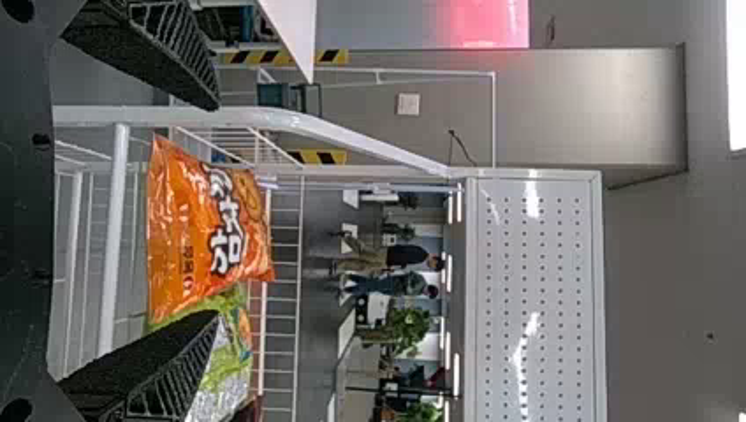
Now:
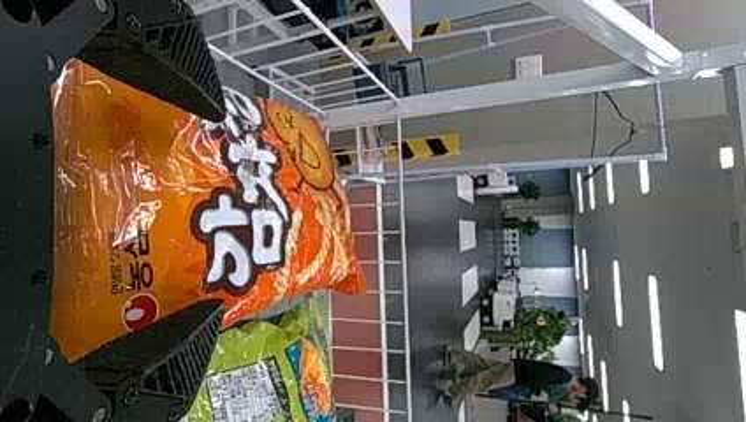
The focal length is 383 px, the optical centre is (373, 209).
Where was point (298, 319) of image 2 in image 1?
[234, 295]
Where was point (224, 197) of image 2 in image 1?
[219, 230]
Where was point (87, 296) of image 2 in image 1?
[171, 274]
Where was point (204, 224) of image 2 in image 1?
[212, 243]
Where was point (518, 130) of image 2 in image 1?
hidden
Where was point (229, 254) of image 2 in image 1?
[219, 257]
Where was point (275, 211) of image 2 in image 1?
[238, 235]
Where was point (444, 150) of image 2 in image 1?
[332, 162]
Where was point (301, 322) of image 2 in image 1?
[236, 297]
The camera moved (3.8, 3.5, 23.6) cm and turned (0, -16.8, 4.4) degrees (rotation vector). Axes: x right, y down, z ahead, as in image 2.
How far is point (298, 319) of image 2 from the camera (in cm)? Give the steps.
In image 1: (234, 295)
Lens distortion: small
With the camera's turn undone = (234, 295) rotated by (0, 16.8, -4.4) degrees = (358, 296)
Parallax in x = 358 - 298 = 60 px
Pixels from centre = 358 - 373 = -15 px
Depth = (focal length · move right - pixels from centre · move ahead) / parallax = (383 · 3.8 - (-15) · 23.6) / 60 = (1455.4 - (-354)) / 60 = 1809.4 / 60 = 30.2 cm
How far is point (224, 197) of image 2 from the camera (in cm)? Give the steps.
In image 1: (219, 230)
Lens distortion: small
With the camera's turn undone = (219, 230) rotated by (0, 16.8, -4.4) degrees = (341, 235)
Parallax in x = 341 - 224 = 117 px
Pixels from centre = 341 - 373 = -32 px
Depth = (focal length · move right - pixels from centre · move ahead) / parallax = (383 · 3.8 - (-32) · 23.6) / 117 = (1455.4 - (-755.2)) / 117 = 2210.6 / 117 = 18.9 cm
